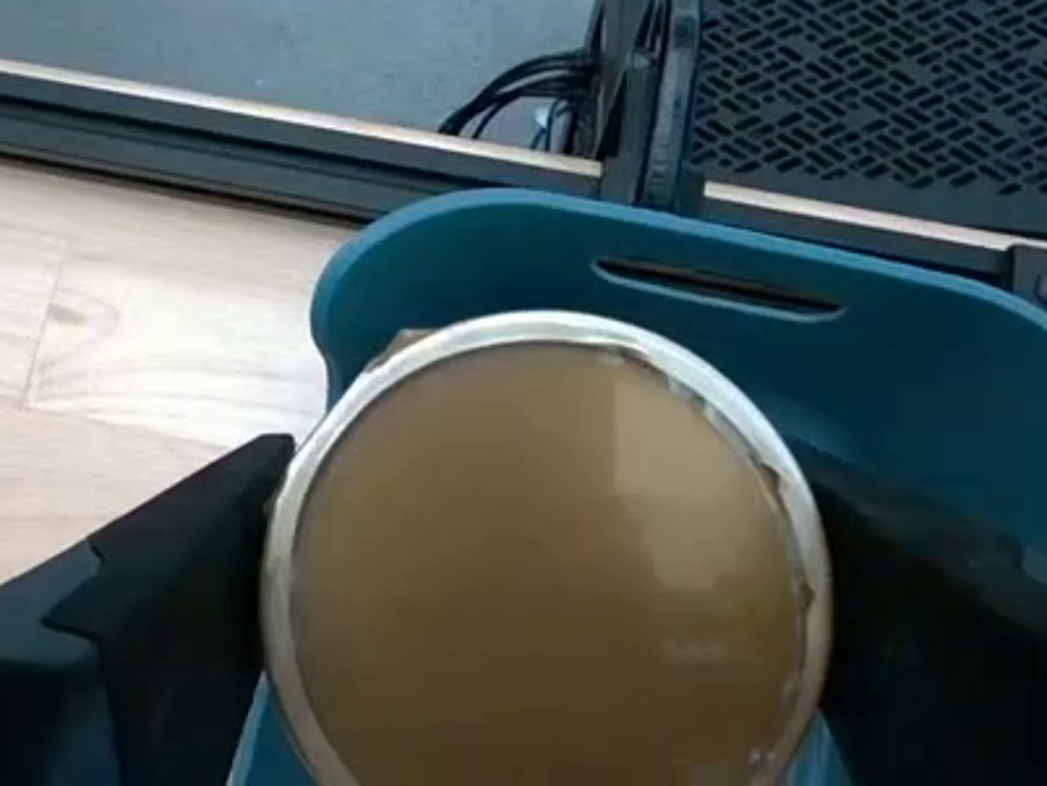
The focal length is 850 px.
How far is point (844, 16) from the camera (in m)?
0.54
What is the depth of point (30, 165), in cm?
23.3
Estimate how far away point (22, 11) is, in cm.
116.3
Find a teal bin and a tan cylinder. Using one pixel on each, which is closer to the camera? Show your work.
Teal bin: at (964, 411), depth ≈ 16.7 cm
Tan cylinder: at (549, 549), depth ≈ 8.2 cm
Compare the depths: 8.2 < 16.7
Answer: tan cylinder
